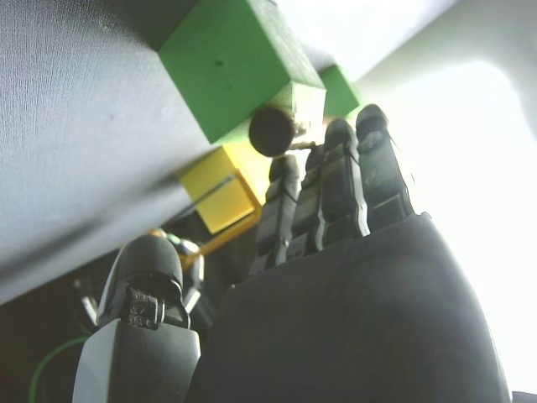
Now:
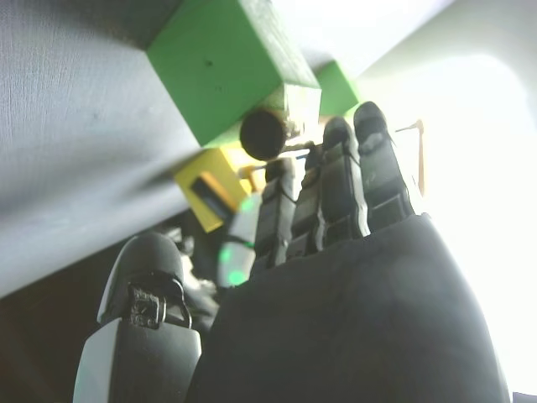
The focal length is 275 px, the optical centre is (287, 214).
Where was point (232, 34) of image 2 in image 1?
[245, 36]
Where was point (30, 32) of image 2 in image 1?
[61, 35]
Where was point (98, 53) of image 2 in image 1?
[119, 56]
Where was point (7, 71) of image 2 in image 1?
[37, 72]
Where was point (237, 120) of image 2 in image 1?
[246, 118]
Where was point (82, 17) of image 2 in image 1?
[108, 22]
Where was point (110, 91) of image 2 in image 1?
[127, 93]
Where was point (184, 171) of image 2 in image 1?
[190, 173]
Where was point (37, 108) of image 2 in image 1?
[60, 108]
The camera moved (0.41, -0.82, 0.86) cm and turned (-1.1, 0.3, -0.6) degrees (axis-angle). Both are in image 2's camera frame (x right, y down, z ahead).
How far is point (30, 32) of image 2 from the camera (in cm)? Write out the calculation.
Match in image 1: (61, 35)
Lens distortion: too large to triangulate
Depth by eye ≈ 10.3 cm
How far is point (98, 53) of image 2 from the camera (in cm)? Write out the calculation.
Match in image 1: (119, 56)
Lens distortion: small
Without the rotation = (119, 56) rotated by (1.1, -0.3, 0.6) degrees = (117, 47)
Parallax in x = 117 - 98 = 19 px
Pixels from centre = 117 - 287 = -170 px
Depth = (focal length * move right - pixels from centre * move ahead) / parallax = (275 * 0.41 - (-170) * 0.86) / 19 = (112.75 - (-146.2)) / 19 = 258.95 / 19 = 13.6 cm
